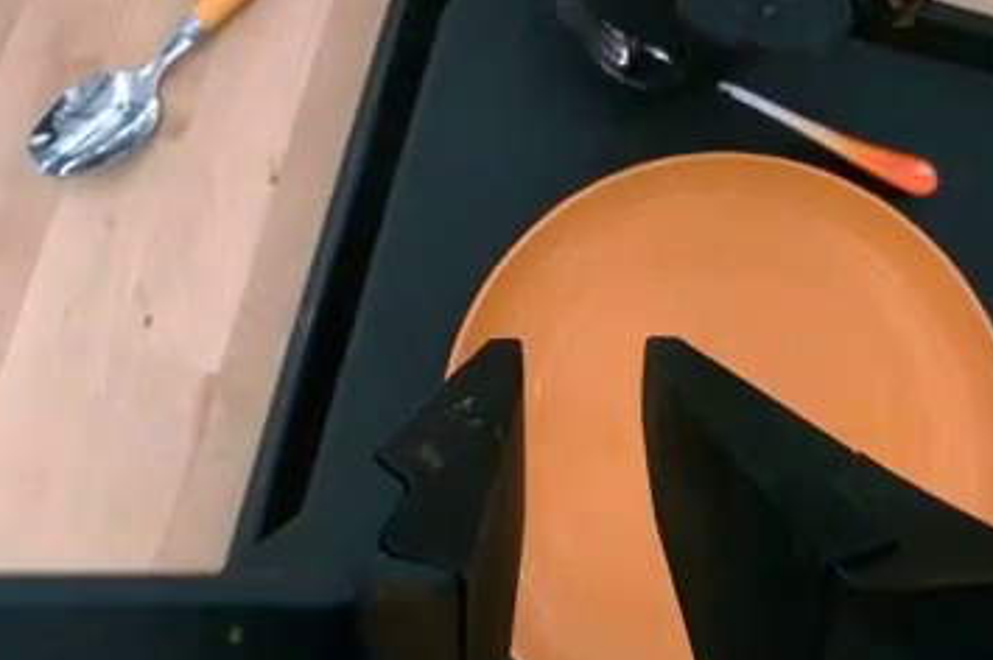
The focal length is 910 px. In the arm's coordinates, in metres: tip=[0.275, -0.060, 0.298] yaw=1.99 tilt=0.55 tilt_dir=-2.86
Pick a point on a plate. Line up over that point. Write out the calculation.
Plate: pixel (739, 253)
Where the gripper would land: (486, 393)
Gap right in the picture ≈ 0.115 m
Gap up in the picture ≈ 0.062 m
Picture right, in the arm's axes = (cos(yaw), sin(yaw)) = (cos(1.99), sin(1.99)) = (-0.407, 0.913)
Picture up, in the arm's axes = (-sin(yaw), cos(yaw)) = (-0.913, -0.407)
Move = gap right * picture right + gap up * picture up = 0.115 * (-0.407, 0.913) + 0.062 * (-0.913, -0.407) = (-0.103, 0.080) m
Target = tip + move = (0.275, -0.060) + (-0.103, 0.080) = (0.172, 0.020) m
Distance to move = sqrt((-0.103)^2 + 0.080^2) = 0.130 m
Lined up already (within 0.02 m)? 0.130 >= 0.02, so no
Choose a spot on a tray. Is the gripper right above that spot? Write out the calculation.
Tray: pixel (496, 124)
Where the gripper would land: (486, 393)
Gap right in the picture ≈ 0.004 m
Gap up in the picture ≈ 0.124 m
Picture right, in the arm's axes = (cos(yaw), sin(yaw)) = (cos(1.99), sin(1.99)) = (-0.407, 0.913)
Picture up, in the arm's axes = (-sin(yaw), cos(yaw)) = (-0.913, -0.407)
Move = gap right * picture right + gap up * picture up = 0.004 * (-0.407, 0.913) + 0.124 * (-0.913, -0.407) = (-0.115, -0.047) m
Target = tip + move = (0.275, -0.060) + (-0.115, -0.047) = (0.160, -0.107) m
Distance to move = sqrt((-0.115)^2 + (-0.047)^2) = 0.124 m
Lined up (within 0.02 m)? 0.124 >= 0.02, so no
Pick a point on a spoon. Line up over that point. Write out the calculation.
Spoon: pixel (99, 124)
Where the gripper would land: (486, 393)
Gap right in the picture ≈ -0.173 m
Gap up in the picture ≈ 0.116 m
Picture right, in the arm's axes = (cos(yaw), sin(yaw)) = (cos(1.99), sin(1.99)) = (-0.407, 0.913)
Picture up, in the arm's axes = (-sin(yaw), cos(yaw)) = (-0.913, -0.407)
Move = gap right * picture right + gap up * picture up = -0.173 * (-0.407, 0.913) + 0.116 * (-0.913, -0.407) = (-0.035, -0.205) m
Target = tip + move = (0.275, -0.060) + (-0.035, -0.205) = (0.240, -0.265) m
Distance to move = sqrt((-0.035)^2 + (-0.205)^2) = 0.208 m
Lined up already (within 0.02 m)? 0.208 >= 0.02, so no
